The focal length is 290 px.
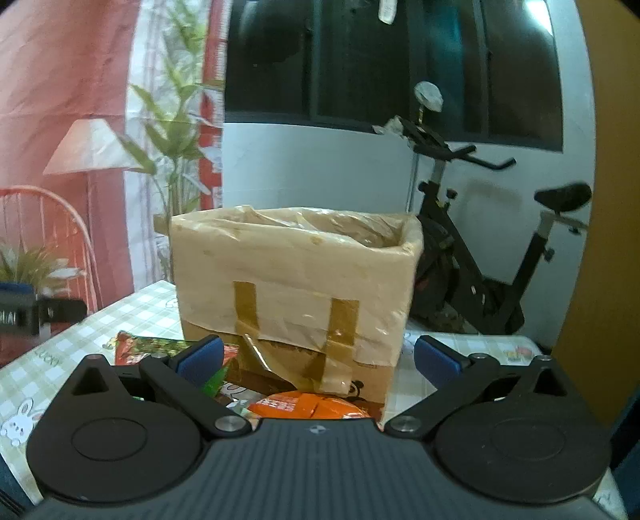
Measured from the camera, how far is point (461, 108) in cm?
148.9

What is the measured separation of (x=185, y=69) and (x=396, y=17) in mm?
1637

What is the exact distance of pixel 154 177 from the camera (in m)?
0.667

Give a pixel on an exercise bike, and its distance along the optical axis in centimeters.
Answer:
[460,250], 118.3 centimeters

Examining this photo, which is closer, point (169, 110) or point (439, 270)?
point (169, 110)

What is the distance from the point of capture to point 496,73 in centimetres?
115.2

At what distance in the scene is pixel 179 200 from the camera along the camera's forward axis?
0.767 meters

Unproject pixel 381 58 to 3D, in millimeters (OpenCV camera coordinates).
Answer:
(399, -1287, 1519)

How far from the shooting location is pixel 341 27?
137.1 centimetres

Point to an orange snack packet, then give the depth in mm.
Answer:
(308, 405), 243 mm

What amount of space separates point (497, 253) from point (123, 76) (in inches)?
62.09

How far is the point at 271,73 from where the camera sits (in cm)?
129.3

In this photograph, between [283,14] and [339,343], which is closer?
[339,343]

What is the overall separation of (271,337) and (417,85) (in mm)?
1902

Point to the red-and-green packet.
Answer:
(148, 346)

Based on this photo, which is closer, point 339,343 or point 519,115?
point 339,343

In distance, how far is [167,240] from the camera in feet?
2.469

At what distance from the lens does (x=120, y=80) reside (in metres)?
0.483

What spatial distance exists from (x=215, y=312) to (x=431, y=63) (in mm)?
2054

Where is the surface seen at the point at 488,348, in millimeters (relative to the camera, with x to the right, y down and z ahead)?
(308, 153, 460)
